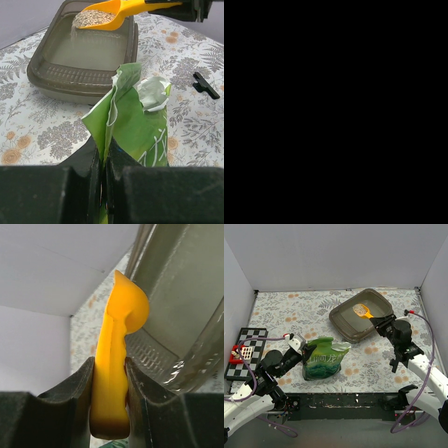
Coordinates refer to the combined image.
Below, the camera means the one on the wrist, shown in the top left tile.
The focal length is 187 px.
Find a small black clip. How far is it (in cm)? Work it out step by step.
Position in the image: (205, 84)
Endpoints: (193, 76), (213, 99)
Size in pixels = √((213 − 193)² + (99 − 76)²) = 30 px
True size ≈ 8.9 cm
Depth = focal length × true size ÷ size in pixels = 187 × 8.9 ÷ 30 = 55.5 cm
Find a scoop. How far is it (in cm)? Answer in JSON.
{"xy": [113, 12], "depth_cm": 38.4}
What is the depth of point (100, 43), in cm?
62.6
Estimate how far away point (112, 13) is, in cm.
38.5
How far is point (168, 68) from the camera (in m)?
0.564
